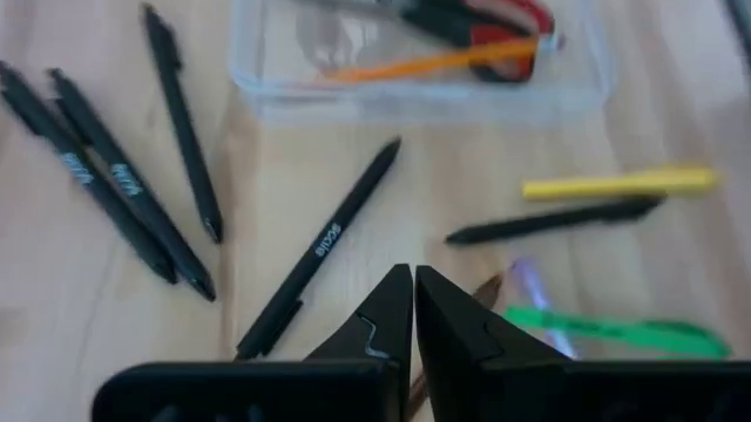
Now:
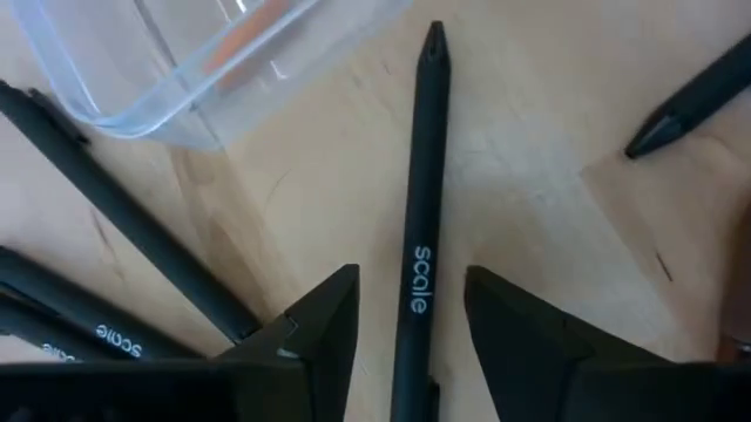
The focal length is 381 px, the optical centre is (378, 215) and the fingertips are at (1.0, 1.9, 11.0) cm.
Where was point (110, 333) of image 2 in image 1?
[122, 172]
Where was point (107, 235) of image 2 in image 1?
[156, 121]
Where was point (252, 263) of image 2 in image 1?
[236, 183]
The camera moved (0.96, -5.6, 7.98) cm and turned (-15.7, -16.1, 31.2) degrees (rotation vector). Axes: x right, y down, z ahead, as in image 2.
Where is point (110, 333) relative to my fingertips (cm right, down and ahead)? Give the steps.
Same point in image 1: (122, 172)
Lens distortion: small
Without the rotation = (122, 172) rotated by (15.7, 16.1, -31.2) degrees = (235, 179)
Parallax in y = 179 − 333 = -154 px
Pixels from centre = 179 − 215 = -36 px
Depth = (focal length × move down − pixels from centre × move ahead) ÷ parallax = (381 × (-5.6) − (-36) × 7.98) ÷ (-154) = (-2133.6 − (-287.28)) ÷ (-154) = -1846.32 ÷ (-154) = 12.0 cm
Right of the camera ≈ -8.6 cm
Down from the camera ≈ 3.8 cm
Offset = (right, down, depth) − fingertips = (-8.6, 3.8, 12.0) − (1.0, 1.9, 11.0) = (-9.6, 1.9, 1.0) cm
Is that point where the fingertips would close? no
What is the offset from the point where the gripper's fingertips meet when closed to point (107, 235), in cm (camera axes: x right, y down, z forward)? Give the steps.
Same point in image 1: (156, 121)
Lens distortion: small
Without the rotation = (156, 121) rotated by (15.7, 16.1, -31.2) degrees = (228, 124)
Parallax in x = 228 − 107 = 121 px
Pixels from centre = 228 − 378 = -150 px
Depth = (focal length × move right − pixels from centre × move ahead) ÷ parallax = (381 × 0.96 − (-150) × 7.98) ÷ 121 = (365.76 − (-1197)) ÷ 121 = 1562.76 ÷ 121 = 12.9 cm
Right of the camera ≈ -9.3 cm
Down from the camera ≈ 0.7 cm
Offset = (right, down, depth) − fingertips = (-9.3, 0.7, 12.9) − (1.0, 1.9, 11.0) = (-10.3, -1.2, 1.9) cm
Is that point where the fingertips would close? no
